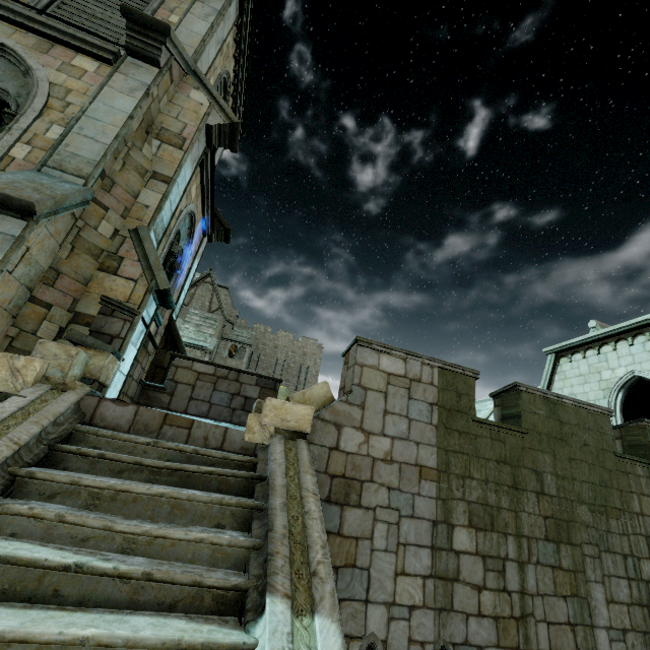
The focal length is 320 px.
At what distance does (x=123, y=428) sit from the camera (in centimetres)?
388

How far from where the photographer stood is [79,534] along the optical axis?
2549 millimetres

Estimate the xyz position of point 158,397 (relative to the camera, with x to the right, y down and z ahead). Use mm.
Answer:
(-3700, 1618, 7242)

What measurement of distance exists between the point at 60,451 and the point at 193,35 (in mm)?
10483

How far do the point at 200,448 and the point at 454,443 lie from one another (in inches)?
149

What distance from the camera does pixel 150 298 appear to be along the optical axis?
5.97 metres

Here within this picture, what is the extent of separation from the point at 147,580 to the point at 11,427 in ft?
6.77

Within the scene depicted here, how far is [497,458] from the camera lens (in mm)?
5301

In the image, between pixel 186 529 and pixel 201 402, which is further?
pixel 201 402

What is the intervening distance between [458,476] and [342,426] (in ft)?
6.54

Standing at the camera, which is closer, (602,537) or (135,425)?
(135,425)

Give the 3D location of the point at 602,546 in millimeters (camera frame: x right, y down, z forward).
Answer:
(4531, 3619, 5301)

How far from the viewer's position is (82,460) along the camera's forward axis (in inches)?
128

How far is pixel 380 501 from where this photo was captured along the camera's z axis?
4.48 metres

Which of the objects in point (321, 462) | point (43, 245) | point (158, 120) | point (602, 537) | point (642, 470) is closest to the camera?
point (321, 462)

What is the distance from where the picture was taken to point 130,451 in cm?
366

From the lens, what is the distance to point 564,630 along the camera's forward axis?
4.62 m

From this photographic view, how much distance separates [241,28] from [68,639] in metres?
15.0

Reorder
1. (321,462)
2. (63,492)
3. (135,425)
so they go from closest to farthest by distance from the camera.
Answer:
1. (63,492)
2. (135,425)
3. (321,462)

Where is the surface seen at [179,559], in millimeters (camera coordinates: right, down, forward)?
(-1197, 1923, 2670)

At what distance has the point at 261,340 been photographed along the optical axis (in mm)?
41938

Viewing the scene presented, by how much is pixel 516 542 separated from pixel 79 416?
6206mm

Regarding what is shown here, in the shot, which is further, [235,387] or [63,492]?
[235,387]
